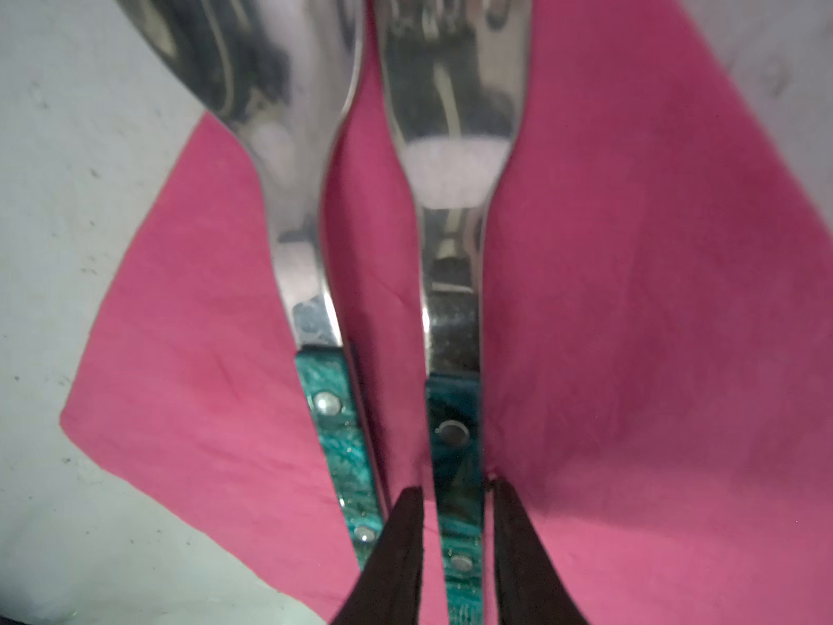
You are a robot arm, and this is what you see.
**To widen the gap between the spoon seen at (307, 259) and the fork seen at (454, 324) by moving only the spoon seen at (307, 259), should it be shoved right or left in the image?**
Left.

**Moving leftward in the image from the spoon seen at (307, 259), is the gripper heading away from or toward the fork seen at (454, 324)?**
Away from.

